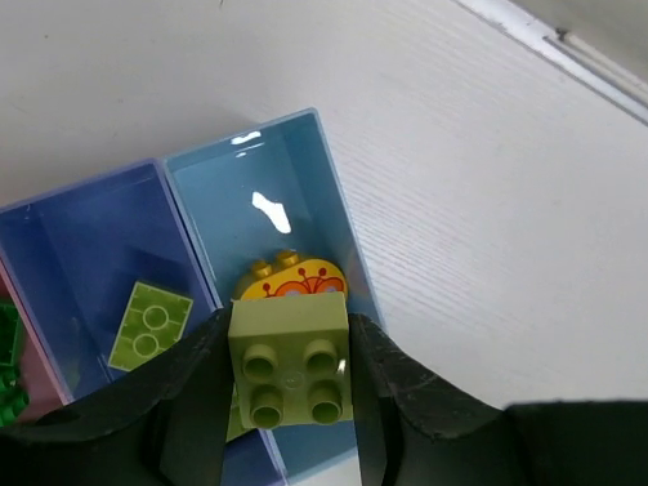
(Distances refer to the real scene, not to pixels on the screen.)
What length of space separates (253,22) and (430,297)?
0.202m

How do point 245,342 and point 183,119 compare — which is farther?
point 183,119

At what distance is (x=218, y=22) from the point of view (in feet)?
0.949

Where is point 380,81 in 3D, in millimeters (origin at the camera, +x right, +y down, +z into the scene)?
(35, -99, 317)

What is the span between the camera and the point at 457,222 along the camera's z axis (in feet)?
1.107

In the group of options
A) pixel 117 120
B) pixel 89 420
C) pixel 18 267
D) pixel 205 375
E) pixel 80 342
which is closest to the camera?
pixel 89 420

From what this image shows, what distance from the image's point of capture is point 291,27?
301 millimetres

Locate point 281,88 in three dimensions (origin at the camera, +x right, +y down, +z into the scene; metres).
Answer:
(-0.025, -0.091, 0.301)

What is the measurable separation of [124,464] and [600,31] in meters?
0.408

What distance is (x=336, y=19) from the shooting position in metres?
0.307

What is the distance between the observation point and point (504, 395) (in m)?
0.357

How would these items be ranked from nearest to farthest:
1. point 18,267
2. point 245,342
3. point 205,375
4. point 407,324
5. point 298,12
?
1. point 205,375
2. point 245,342
3. point 18,267
4. point 298,12
5. point 407,324

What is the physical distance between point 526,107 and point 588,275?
12.9 centimetres

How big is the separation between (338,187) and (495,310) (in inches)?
6.83

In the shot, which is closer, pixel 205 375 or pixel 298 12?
pixel 205 375

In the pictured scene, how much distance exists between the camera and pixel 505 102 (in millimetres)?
341

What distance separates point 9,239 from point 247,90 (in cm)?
15.1

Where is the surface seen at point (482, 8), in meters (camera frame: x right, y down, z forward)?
(0.103, -0.152, 0.336)

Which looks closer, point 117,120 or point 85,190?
point 85,190

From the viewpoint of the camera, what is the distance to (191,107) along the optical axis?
0.944 feet

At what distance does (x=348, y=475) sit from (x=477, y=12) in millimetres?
315

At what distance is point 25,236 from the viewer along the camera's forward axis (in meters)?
0.233

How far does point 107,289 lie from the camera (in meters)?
0.278
